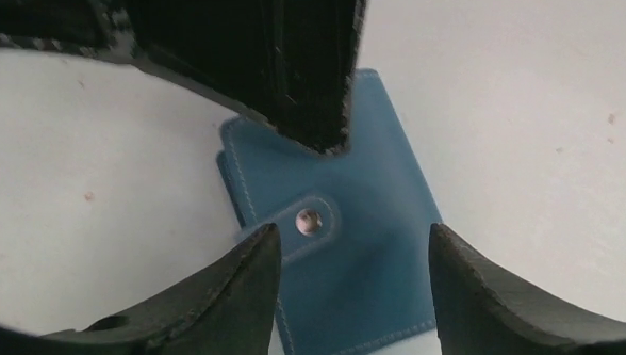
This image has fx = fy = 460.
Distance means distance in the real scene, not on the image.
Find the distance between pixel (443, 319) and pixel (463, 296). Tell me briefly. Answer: I'd say 3 cm.
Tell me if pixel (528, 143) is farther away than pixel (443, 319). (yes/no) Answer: Yes
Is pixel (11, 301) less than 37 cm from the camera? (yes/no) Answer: Yes
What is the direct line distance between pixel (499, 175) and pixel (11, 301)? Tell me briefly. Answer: Close to 23 cm.
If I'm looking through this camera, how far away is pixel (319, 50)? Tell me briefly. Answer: 14 cm from the camera.
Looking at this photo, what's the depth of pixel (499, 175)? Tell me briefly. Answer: It's 18 cm away.
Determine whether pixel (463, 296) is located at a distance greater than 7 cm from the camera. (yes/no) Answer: Yes
